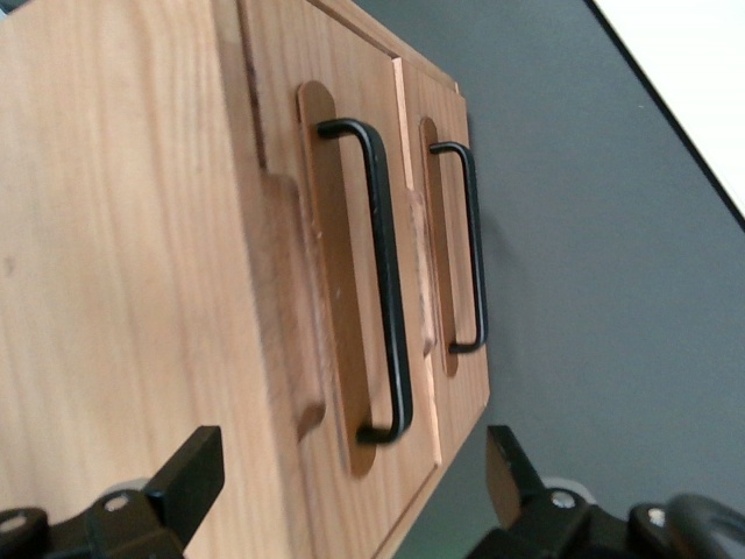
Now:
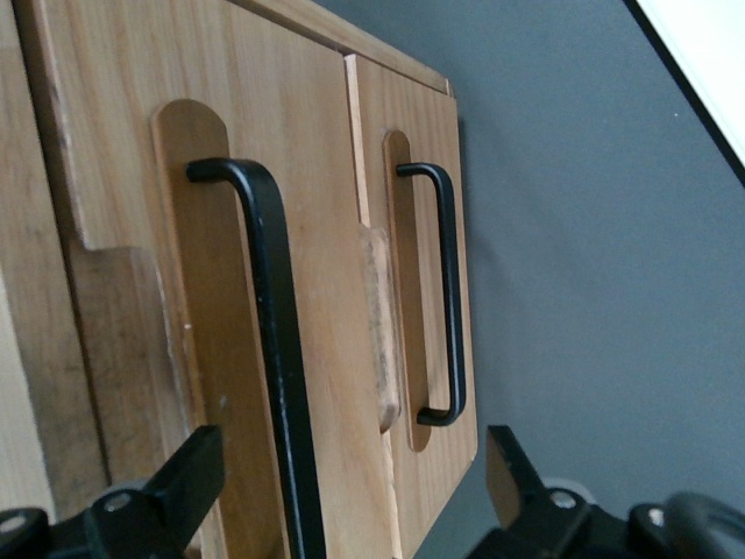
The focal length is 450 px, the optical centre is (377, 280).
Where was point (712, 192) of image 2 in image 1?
[672, 166]
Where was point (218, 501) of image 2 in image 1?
[338, 359]
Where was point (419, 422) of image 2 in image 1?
[450, 351]
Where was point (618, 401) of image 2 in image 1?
[607, 344]
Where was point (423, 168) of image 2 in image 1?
[450, 146]
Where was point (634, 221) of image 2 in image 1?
[613, 193]
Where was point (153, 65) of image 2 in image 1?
[296, 58]
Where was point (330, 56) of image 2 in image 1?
[384, 58]
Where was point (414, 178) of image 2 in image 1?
[441, 156]
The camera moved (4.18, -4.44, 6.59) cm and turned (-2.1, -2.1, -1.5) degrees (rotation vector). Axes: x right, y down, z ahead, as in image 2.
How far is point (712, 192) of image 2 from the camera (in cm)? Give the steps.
Same point in image 1: (672, 166)
Lens distortion: small
Without the rotation = (672, 166) rotated by (2.1, 2.1, 1.5) degrees = (703, 153)
Disparity in y = 153 - 192 = -39 px
Pixels from centre = 153 - 280 = -127 px
Depth = (focal length * move down - pixels from centre * move ahead) / disparity = (450 * (-4.44) - (-127) * 6.59) / (-39) = (-1998 - (-836.93)) / (-39) = -1161.07 / (-39) = 29.8 cm
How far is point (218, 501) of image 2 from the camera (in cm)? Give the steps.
Same point in image 1: (338, 359)
Lens distortion: small
Without the rotation = (338, 359) rotated by (2.1, 2.1, 1.5) degrees = (353, 341)
Disparity in y = 341 - 501 = -160 px
Pixels from centre = 341 - 280 = 61 px
Depth = (focal length * move down - pixels from centre * move ahead) / disparity = (450 * (-4.44) - 61 * 6.59) / (-160) = (-1998 - 401.99) / (-160) = -2399.99 / (-160) = 15.0 cm
